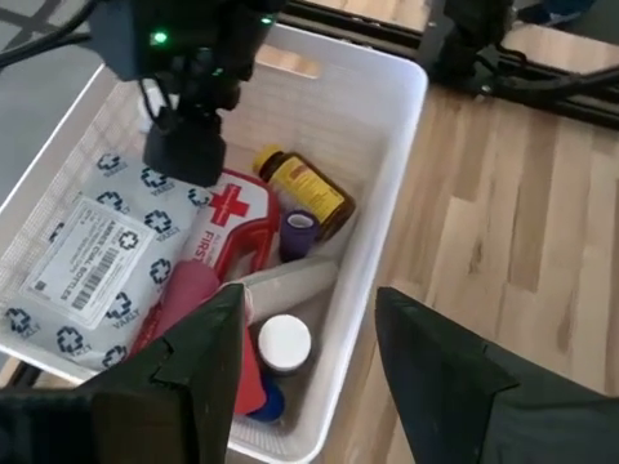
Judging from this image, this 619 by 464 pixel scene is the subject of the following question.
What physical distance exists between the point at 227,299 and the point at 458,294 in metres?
0.507

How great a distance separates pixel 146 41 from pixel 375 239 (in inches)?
8.45

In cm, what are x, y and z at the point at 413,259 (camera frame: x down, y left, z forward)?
(3.7, -13.7, 56.7)

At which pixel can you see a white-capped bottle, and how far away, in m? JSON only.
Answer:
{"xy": [285, 342], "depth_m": 0.396}

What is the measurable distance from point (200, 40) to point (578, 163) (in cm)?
60.6

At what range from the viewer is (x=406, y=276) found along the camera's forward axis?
0.556m

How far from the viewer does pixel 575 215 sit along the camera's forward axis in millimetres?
614

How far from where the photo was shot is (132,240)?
0.371m

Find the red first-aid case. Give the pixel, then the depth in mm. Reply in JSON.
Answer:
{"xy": [237, 212], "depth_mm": 477}

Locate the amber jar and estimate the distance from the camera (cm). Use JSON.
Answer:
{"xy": [307, 187], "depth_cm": 50.8}

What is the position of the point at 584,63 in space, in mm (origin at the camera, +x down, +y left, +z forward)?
(-283, -461, 732)

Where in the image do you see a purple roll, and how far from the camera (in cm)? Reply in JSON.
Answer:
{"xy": [299, 232], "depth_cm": 46.7}

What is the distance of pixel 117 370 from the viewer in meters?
0.062

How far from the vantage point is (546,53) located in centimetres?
73.6

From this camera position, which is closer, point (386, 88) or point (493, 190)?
point (386, 88)

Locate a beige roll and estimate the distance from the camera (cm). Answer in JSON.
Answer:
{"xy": [295, 273], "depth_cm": 45.6}

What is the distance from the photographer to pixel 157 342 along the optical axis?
2.87 inches

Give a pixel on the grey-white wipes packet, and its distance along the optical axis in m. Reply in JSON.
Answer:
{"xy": [97, 258], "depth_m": 0.358}

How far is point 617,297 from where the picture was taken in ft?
1.867

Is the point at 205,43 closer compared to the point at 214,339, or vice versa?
the point at 214,339

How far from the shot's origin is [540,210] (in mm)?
613

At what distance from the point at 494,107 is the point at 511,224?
0.675 ft

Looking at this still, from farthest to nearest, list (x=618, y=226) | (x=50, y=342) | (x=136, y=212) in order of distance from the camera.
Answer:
(x=618, y=226) > (x=136, y=212) > (x=50, y=342)
